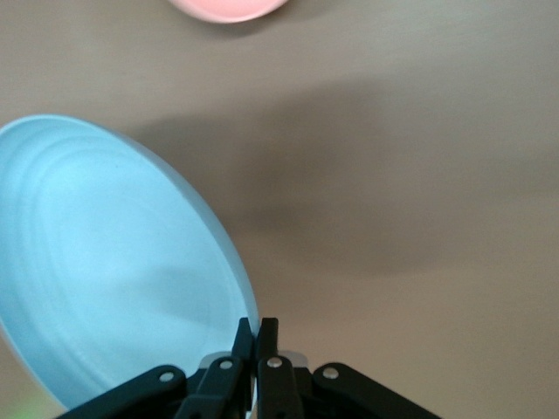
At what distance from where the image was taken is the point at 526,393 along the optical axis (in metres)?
0.415

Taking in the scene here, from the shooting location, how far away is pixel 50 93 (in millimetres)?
364

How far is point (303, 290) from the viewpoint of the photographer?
1.347 ft

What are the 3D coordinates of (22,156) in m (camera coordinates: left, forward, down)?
(0.132, 0.170, -0.028)

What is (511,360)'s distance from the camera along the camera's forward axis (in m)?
0.400

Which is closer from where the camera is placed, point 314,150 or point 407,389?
point 314,150

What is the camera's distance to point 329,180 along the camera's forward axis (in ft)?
1.149

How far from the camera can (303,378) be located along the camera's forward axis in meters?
0.115

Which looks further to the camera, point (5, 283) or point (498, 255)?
point (498, 255)

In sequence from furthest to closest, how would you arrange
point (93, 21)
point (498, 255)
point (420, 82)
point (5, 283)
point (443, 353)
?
point (443, 353) > point (498, 255) > point (93, 21) > point (420, 82) > point (5, 283)

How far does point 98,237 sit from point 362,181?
0.809 ft

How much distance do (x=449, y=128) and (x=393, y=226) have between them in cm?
11.0

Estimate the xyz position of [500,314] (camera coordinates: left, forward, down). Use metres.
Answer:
(-0.247, 0.378, 0.117)

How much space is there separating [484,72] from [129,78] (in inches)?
13.16

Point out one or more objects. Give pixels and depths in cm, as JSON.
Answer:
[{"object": "blue plate", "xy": [105, 262], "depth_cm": 19.5}]

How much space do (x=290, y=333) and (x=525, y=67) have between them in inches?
14.83

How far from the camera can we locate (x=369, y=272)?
38.6 centimetres

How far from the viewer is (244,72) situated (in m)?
0.322
